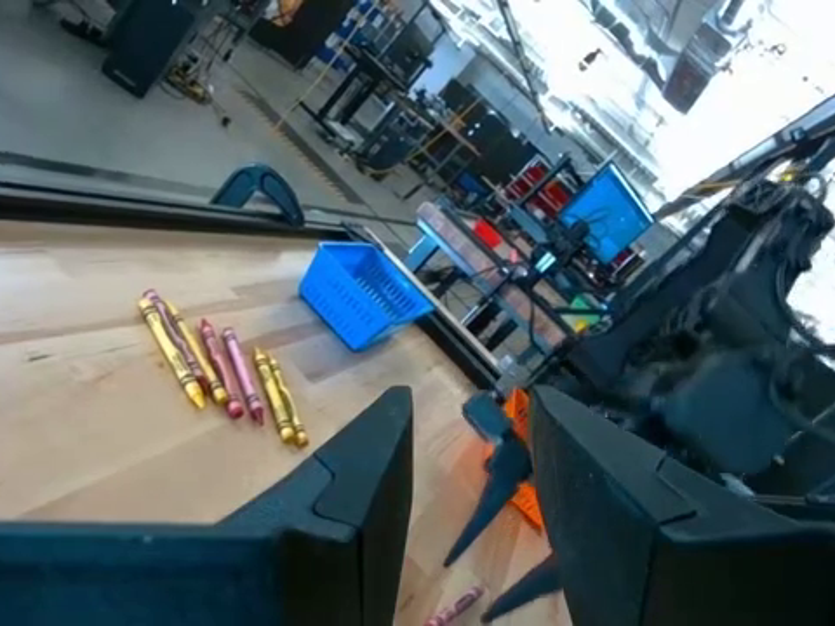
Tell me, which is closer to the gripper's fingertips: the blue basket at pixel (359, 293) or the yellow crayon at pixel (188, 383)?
The yellow crayon.
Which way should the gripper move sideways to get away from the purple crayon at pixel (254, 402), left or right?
Right.
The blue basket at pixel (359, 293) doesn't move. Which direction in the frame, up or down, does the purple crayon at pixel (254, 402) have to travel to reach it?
Up.
